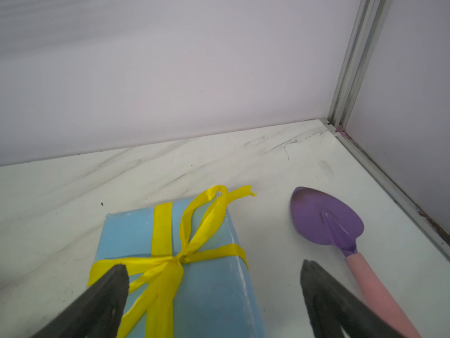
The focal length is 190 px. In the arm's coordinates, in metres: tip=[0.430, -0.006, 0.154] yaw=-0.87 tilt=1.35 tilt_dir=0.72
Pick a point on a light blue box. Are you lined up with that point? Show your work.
Light blue box: pixel (216, 308)
Going straight down, the gripper lands at: (221, 313)
Gap right in the image ≈ -0.004 m
Gap up in the image ≈ 0.003 m
Image right, in the arm's axes = (cos(yaw), sin(yaw)) = (cos(-0.87), sin(-0.87)) = (0.645, -0.764)
Image up, in the arm's axes = (-sin(yaw), cos(yaw)) = (0.764, 0.645)
Move = gap right × image right + gap up × image up = -0.004 × (0.645, -0.764) + 0.003 × (0.764, 0.645) = (0.000, 0.005) m
Goal = tip + move = (0.430, -0.006) + (0.000, 0.005) = (0.430, -0.001) m
Length of the move = √(0.000² + 0.005²) = 0.005 m
Lined up (within 0.02 m)? 0.005 < 0.02, so yes
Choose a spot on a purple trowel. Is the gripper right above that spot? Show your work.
Purple trowel: pixel (328, 223)
Going straight down, the gripper lands at: (221, 313)
Gap right in the image ≈ 0.126 m
Gap up in the image ≈ 0.092 m
Image right, in the arm's axes = (cos(yaw), sin(yaw)) = (cos(-0.87), sin(-0.87)) = (0.645, -0.764)
Image up, in the arm's axes = (-sin(yaw), cos(yaw)) = (0.764, 0.645)
Move = gap right × image right + gap up × image up = 0.126 × (0.645, -0.764) + 0.092 × (0.764, 0.645) = (0.152, -0.037) m
Goal = tip + move = (0.430, -0.006) + (0.152, -0.037) = (0.582, -0.043) m
Length of the move = √(0.152² + (-0.037)²) = 0.156 m
Lined up (within 0.02 m)? 0.156 ≥ 0.02, so no
